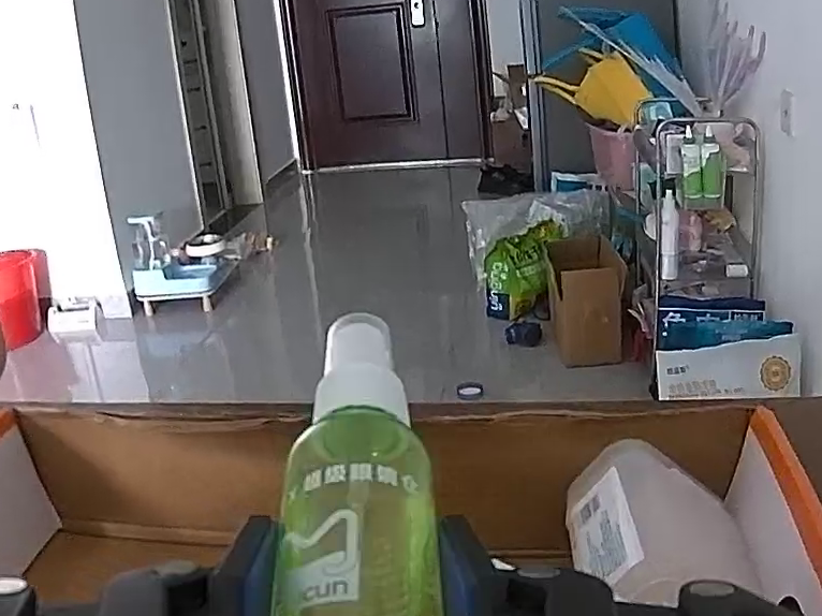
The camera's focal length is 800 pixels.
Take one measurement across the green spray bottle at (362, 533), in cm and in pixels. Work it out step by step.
Actual span: about 2.5 cm
Edges: (282, 533), (436, 533)
Span in pixels = 436 - 282 = 154 px
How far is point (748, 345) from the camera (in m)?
1.44
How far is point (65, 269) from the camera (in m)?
2.81
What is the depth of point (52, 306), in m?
2.88
